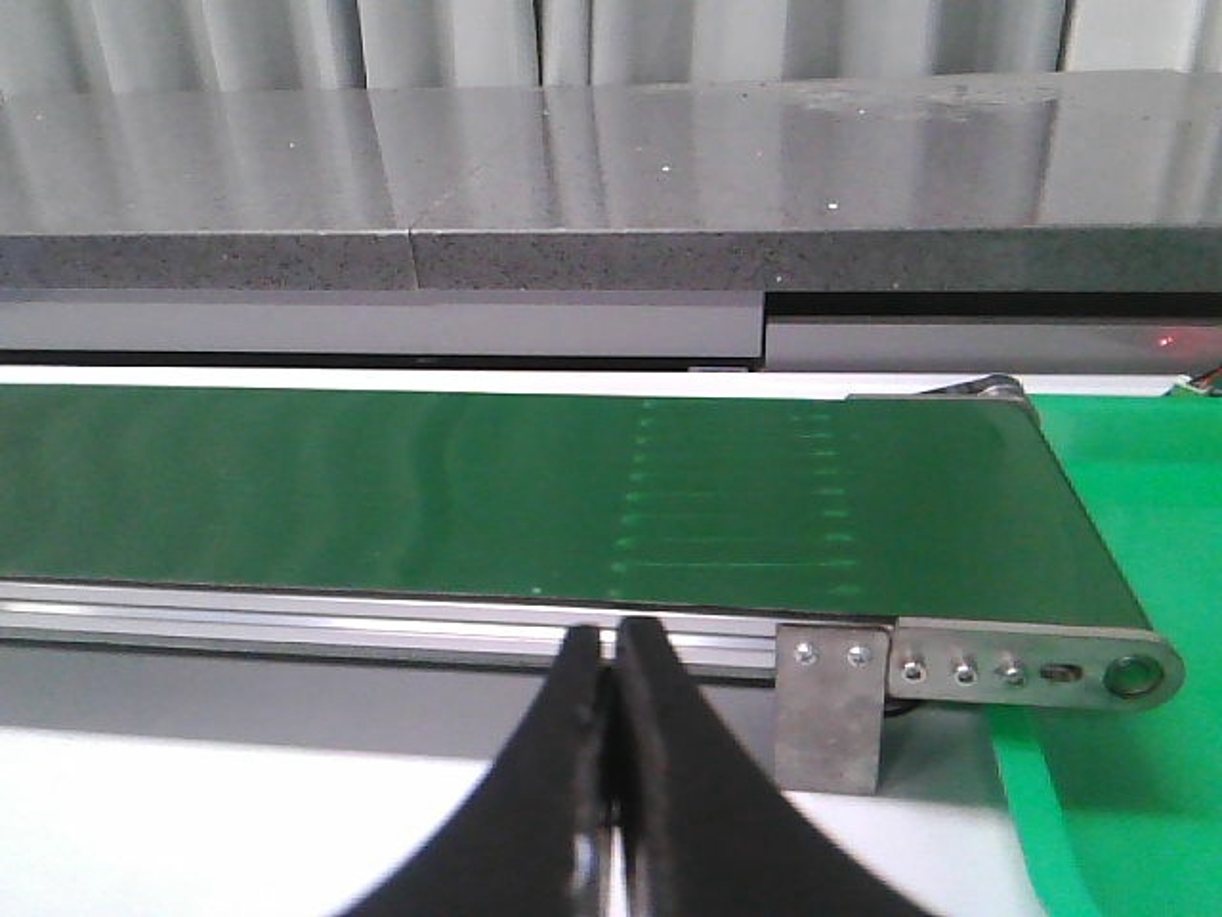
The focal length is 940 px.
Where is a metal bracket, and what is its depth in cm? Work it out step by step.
Position in the image: (841, 703)
Edge pixels: (775, 706), (882, 713)
Size in the image = √((882 - 775)² + (713 - 706)²) = 107 px
True size ≈ 3.3 cm
Depth = focal length · true size / size in the image = 940 · 3.3 / 107 = 29.0 cm
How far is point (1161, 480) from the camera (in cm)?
47.3
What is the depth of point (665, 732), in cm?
8.6
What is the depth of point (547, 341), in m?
0.628
